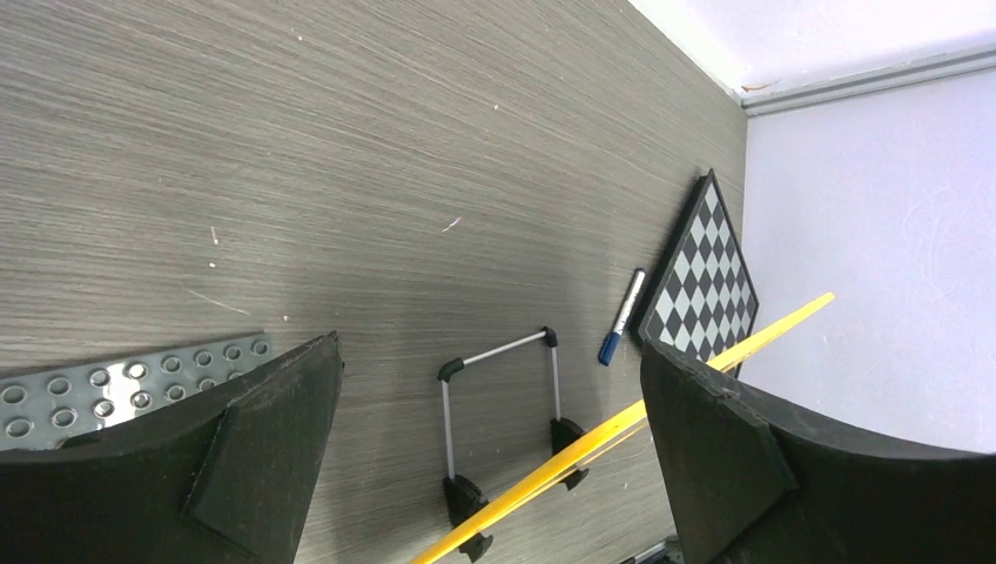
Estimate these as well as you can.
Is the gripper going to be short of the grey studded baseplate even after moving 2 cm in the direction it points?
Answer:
Yes.
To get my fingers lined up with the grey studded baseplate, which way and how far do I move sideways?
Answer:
Left: 21.2 cm.
